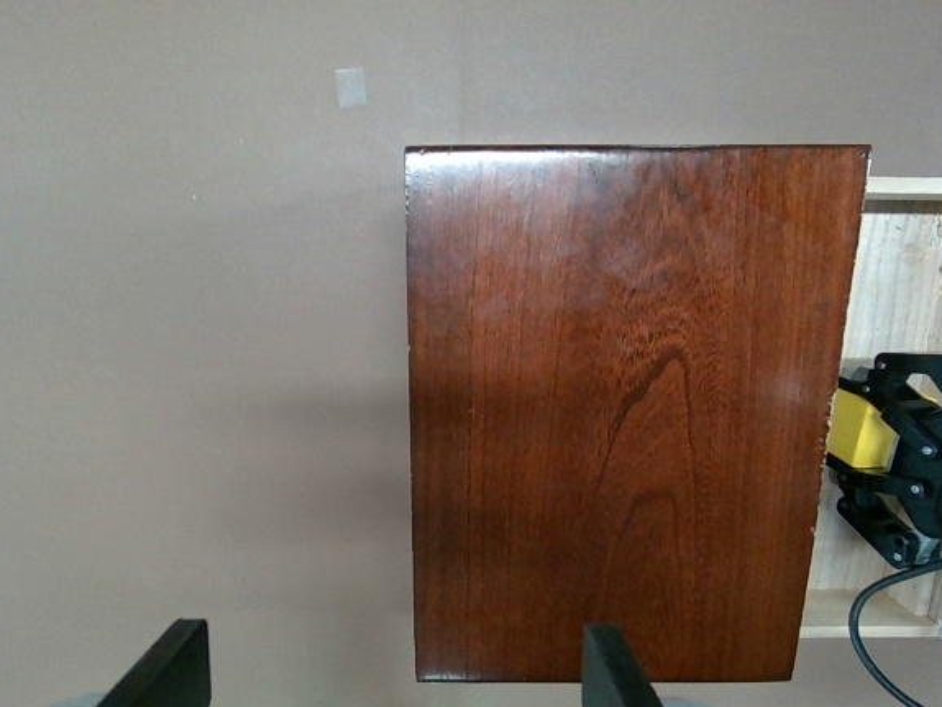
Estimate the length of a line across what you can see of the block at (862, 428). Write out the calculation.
Real span ≈ 4.4 cm
Opposite edges: (849, 464), (871, 404)
Span in pixels = √((871 - 849)² + (464 - 404)²) = 64 px
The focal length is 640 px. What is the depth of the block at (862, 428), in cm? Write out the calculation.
Depth = focal length · real span / span in pixels = 640 · 4.4 / 64 = 44.0 cm
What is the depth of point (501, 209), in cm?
35.8
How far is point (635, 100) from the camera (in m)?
0.533
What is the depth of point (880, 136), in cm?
53.7
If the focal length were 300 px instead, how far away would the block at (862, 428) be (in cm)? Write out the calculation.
Depth = focal length · real span / span in pixels = 300 · 4.4 / 64 = 20.6 cm
